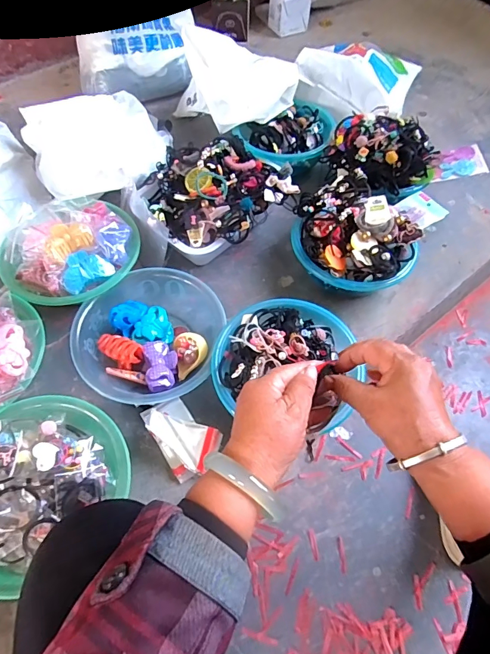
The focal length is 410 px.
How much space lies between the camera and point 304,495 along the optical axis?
0.761 m

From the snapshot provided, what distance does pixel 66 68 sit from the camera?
113.5 centimetres

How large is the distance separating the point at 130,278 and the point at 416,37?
4.087 ft

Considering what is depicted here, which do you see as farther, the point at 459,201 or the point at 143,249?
the point at 459,201

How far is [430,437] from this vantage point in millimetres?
298

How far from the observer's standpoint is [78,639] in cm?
23.7

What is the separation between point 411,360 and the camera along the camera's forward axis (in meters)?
0.325

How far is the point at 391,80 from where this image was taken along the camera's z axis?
3.232 ft

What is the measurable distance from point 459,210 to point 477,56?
0.725 m

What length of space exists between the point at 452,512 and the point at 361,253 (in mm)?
475

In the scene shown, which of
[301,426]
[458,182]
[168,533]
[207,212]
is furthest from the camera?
[458,182]

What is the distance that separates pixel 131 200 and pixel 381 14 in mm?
1197

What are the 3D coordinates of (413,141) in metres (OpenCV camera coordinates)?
(0.329, -0.363, 0.791)

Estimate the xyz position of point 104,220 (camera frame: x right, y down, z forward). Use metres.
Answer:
(-0.246, -0.187, 0.711)

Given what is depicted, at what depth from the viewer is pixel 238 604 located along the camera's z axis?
0.885ft

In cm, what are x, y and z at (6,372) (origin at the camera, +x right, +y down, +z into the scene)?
(-33.7, 6.4, 57.3)

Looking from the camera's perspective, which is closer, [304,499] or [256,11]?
[304,499]

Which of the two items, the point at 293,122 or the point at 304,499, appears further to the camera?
the point at 293,122

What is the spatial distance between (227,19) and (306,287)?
963mm

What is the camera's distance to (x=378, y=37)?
1.317 meters

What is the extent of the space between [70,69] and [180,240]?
2.542 ft

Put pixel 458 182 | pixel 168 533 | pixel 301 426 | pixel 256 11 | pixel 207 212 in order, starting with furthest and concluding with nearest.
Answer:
pixel 256 11 → pixel 458 182 → pixel 207 212 → pixel 301 426 → pixel 168 533

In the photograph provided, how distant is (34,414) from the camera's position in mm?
580
